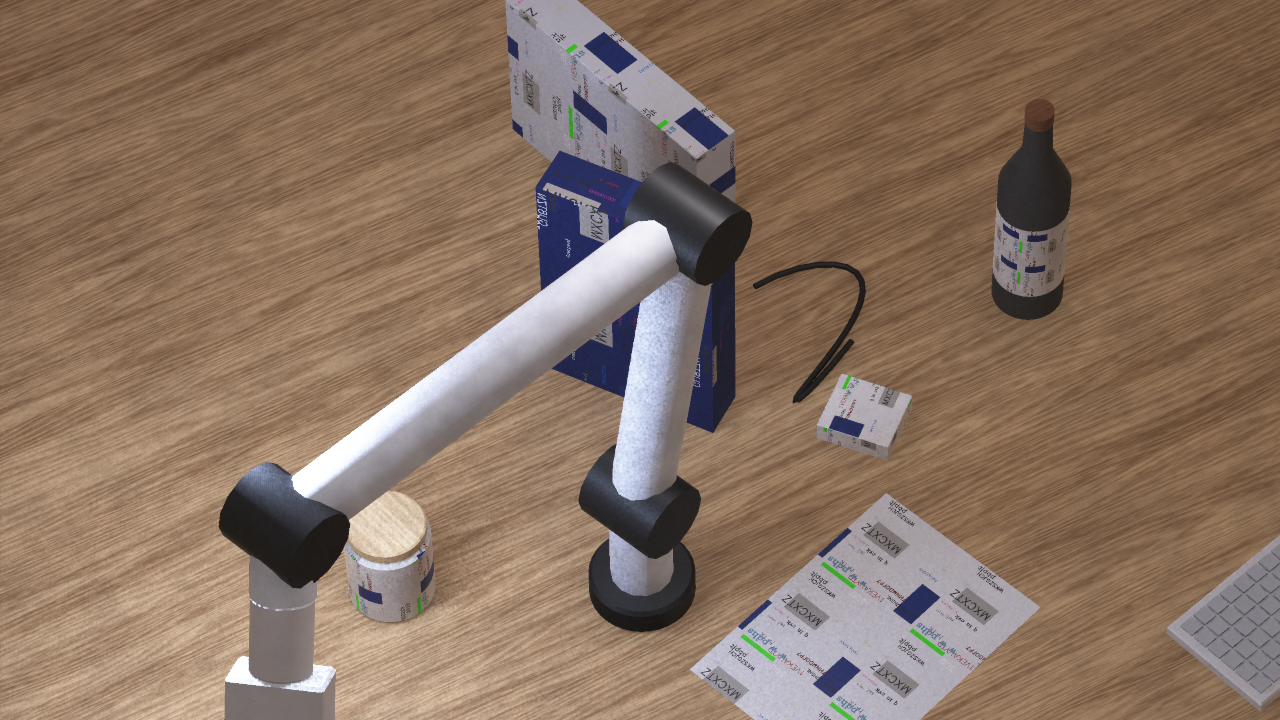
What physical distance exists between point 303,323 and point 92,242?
0.844ft

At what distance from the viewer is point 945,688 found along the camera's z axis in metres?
5.191

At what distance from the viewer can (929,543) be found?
5.298 meters

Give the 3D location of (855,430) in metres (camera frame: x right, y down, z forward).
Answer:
(0.223, 0.073, 5.355)

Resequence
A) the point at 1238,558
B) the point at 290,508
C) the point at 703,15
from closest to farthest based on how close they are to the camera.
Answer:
the point at 290,508 → the point at 1238,558 → the point at 703,15

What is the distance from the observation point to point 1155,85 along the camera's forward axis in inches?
222.82

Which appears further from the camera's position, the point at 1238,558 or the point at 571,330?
the point at 1238,558

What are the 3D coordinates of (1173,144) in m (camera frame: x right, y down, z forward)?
(0.579, -0.234, 5.609)

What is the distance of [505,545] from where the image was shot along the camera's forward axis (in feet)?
17.406

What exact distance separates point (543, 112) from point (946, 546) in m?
0.670

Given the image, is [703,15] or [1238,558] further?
[703,15]

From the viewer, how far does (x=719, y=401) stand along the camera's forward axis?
536.4 cm

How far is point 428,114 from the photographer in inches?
222.53

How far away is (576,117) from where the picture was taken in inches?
216.33

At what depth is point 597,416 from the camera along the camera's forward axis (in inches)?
212.68

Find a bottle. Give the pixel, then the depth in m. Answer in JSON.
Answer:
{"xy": [1032, 222], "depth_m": 5.337}

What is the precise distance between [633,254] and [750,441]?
0.580 metres

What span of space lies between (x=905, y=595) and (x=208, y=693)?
2.339ft
